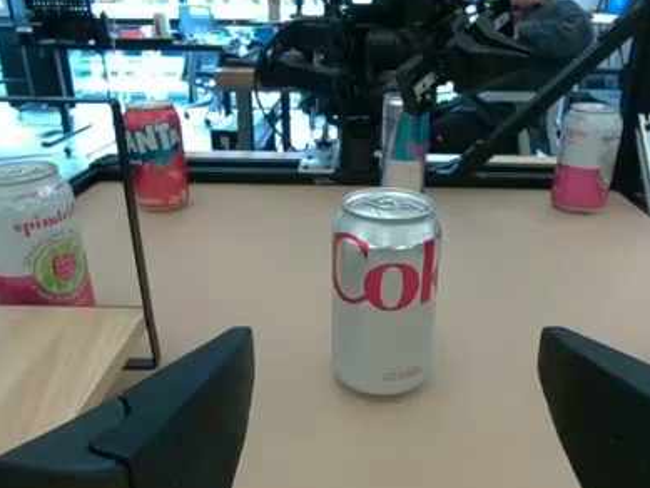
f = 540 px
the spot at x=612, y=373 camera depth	3.1 inches
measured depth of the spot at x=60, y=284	15.7 inches
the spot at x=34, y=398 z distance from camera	11.5 inches
